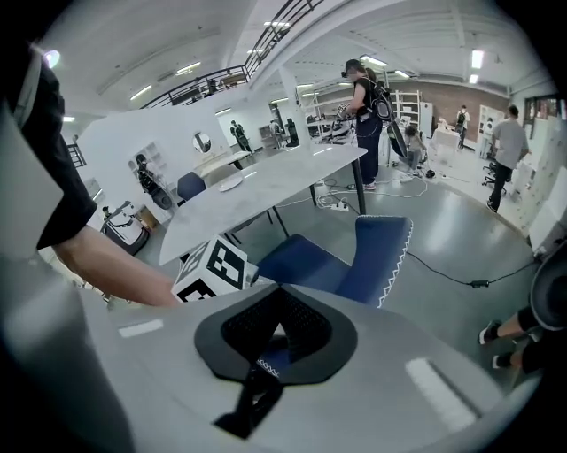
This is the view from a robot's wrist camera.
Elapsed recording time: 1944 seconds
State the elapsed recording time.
1944 seconds
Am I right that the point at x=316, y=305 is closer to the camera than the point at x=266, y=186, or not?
yep
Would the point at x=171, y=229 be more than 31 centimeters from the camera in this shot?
yep
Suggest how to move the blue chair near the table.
Grip the backrest and pull gently.
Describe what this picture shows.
A wide-angle view from a gripper shows a large, bright workshop with a long pale table, a blue chair with white stitching, and several people standing or working in the background.
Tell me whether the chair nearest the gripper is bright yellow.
No, the chair nearest the gripper is blue.
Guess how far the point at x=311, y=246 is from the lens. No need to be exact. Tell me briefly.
The point at x=311, y=246 sits about 65 centimeters away.
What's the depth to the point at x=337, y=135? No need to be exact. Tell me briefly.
It's about 235 centimeters away.
